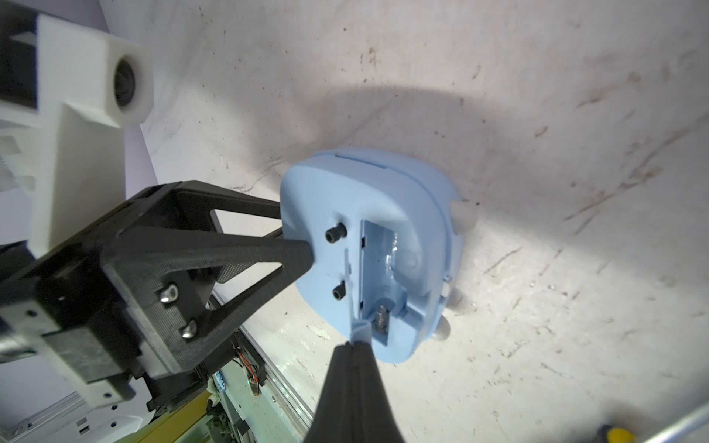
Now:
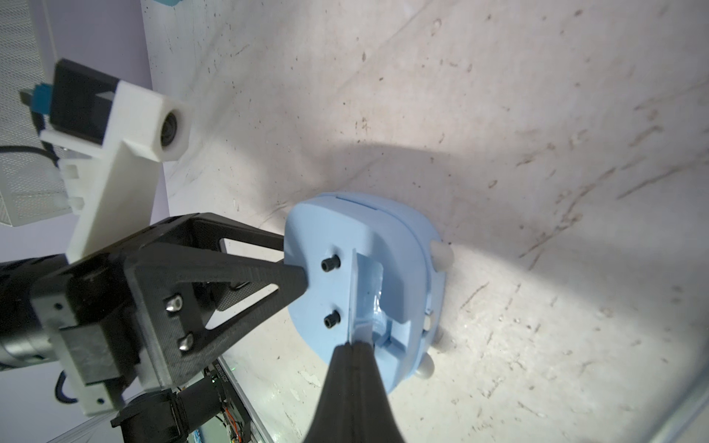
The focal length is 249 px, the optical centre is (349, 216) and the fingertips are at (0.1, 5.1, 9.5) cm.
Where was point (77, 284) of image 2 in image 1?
[48, 285]
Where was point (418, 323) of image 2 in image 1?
[435, 291]
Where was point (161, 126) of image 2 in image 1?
[112, 80]
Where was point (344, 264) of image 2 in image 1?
[351, 233]
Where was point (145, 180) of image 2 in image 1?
[107, 150]
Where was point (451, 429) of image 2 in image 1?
[465, 382]
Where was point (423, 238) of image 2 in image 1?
[443, 200]
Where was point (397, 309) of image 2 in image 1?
[413, 281]
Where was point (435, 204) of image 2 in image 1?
[463, 157]
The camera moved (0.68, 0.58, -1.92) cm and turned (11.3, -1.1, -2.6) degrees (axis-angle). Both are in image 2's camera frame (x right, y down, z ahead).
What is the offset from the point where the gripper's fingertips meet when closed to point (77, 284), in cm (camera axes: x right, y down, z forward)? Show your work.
Same point in image 1: (48, 285)
Lens distortion: small
Corrected for the turn = (48, 285) rotated by (-11.3, 1.1, 2.6) degrees = (35, 324)
Shift in x = 35 - 77 = -42 px
Pixels from centre = 35 - 349 = -314 px
Depth = (focal length × move right - pixels from centre × move ahead) / shift = (249 × 0.68 - (-314) × (-1.92)) / (-42) = (169.32 - 602.88) / (-42) = -433.56 / (-42) = 10.3 cm
Right of the camera ≈ -11.3 cm
Down from the camera ≈ 2.6 cm
From the fingertips = (right, down, depth) - fingertips = (-11.3, 2.6, 10.3) - (0.1, 5.1, 9.5) = (-11.4, -2.5, 0.8) cm
Is that point where the fingertips would close? no
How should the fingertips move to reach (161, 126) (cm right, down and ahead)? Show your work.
Same point in image 1: (112, 80)
Lens distortion: small, but non-square pixels can throw off triangulation
Estimated depth ≈ 12.4 cm
Right of the camera ≈ -9.4 cm
Down from the camera ≈ -4.2 cm
From the fingertips = (right, down, depth) - fingertips = (-9.4, -4.2, 12.4) - (0.1, 5.1, 9.5) = (-9.5, -9.3, 2.9) cm
Is that point where the fingertips would close? no
